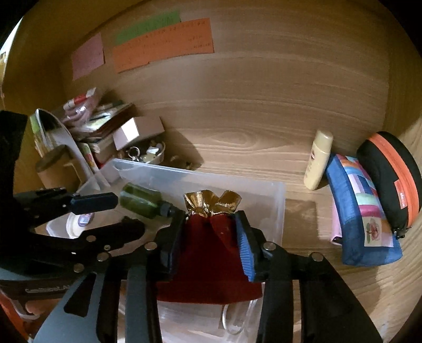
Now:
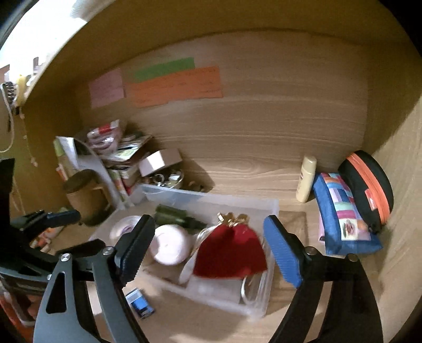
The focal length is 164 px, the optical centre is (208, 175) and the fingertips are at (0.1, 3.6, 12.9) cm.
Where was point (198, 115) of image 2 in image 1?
[185, 76]
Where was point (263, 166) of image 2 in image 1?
[265, 140]
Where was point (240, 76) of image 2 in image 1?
[237, 28]
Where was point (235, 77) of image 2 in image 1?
[230, 30]
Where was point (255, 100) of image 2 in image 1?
[255, 56]
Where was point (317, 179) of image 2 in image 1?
[331, 162]
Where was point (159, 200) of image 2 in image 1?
[131, 178]
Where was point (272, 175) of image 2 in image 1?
[276, 152]
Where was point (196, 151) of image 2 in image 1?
[182, 119]
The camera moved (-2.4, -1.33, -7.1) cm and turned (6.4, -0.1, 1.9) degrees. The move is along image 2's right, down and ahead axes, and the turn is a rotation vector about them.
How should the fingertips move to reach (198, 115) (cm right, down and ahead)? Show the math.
In image 1: (185, 76)
Lens distortion: too large to triangulate
Estimated depth ≈ 31.9 cm
Right of the camera ≈ -2.0 cm
Down from the camera ≈ -12.3 cm
From the fingertips = (right, down, depth) − fingertips = (-2.0, -12.3, 31.9) − (0.1, 3.6, 12.9) = (-2.1, -15.9, 19.0) cm
If I closed now, would that point be between the fingertips? no
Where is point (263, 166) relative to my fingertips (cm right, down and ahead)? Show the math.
In image 1: (265, 140)
Lens distortion: small
Without the rotation = (265, 140) rotated by (-6.4, 0.1, -1.9) degrees = (263, 157)
Parallax in y = 157 − 166 = -9 px, too small to triangulate
Estimated depth ≈ 33.9 cm
Right of the camera ≈ 11.9 cm
Down from the camera ≈ -2.1 cm
From the fingertips = (right, down, depth) − fingertips = (11.9, -2.1, 33.9) − (0.1, 3.6, 12.9) = (11.8, -5.7, 21.0) cm
If I closed now, would that point be between the fingertips? no
